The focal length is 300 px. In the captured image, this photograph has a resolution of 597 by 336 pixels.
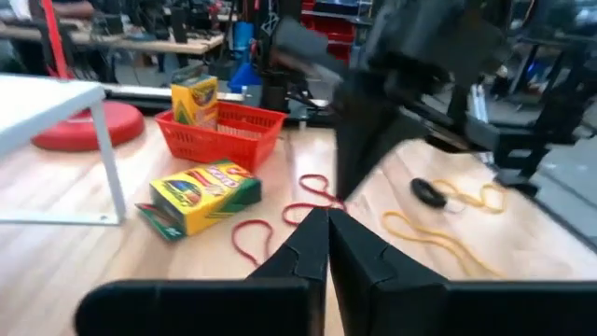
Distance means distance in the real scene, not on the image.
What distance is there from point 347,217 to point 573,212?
106.19 inches

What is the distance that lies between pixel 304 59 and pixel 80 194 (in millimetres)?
299

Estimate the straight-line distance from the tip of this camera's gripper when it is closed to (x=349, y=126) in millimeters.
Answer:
123

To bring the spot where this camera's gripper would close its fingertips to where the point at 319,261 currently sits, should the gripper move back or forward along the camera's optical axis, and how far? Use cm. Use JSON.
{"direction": "back", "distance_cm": 4.2}

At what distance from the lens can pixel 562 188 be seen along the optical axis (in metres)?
2.324

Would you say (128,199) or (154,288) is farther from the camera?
(128,199)

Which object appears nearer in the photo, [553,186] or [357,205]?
[357,205]

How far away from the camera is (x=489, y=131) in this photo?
22.5 cm

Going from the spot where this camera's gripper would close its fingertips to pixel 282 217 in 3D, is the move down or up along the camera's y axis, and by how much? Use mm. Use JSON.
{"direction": "down", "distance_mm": 32}

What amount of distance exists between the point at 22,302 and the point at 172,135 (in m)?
0.236

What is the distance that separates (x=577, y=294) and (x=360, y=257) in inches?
1.54

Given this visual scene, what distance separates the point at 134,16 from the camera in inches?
70.37

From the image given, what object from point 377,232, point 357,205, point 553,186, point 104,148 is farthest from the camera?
point 553,186

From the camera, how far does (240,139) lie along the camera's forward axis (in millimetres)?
376

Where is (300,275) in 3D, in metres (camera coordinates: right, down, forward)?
(0.000, 0.021, 0.061)

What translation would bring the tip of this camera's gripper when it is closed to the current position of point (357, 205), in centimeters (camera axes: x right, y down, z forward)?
(5.9, 2.4, 25.9)

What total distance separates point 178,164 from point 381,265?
396 millimetres

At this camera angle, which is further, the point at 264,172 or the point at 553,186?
the point at 553,186

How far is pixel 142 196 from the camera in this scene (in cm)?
34.5

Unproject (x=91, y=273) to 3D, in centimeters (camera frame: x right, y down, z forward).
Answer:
(-17.4, 8.5, 24.8)

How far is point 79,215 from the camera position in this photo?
0.304 meters

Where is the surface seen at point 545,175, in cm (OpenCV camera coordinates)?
(203.9, 4.3, 249.4)

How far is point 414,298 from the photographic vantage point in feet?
0.137

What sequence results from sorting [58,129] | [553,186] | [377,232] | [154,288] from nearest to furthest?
[154,288]
[377,232]
[58,129]
[553,186]

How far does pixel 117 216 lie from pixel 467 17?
0.328m

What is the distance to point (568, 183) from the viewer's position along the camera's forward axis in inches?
94.98

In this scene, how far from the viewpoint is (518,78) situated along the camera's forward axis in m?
3.529
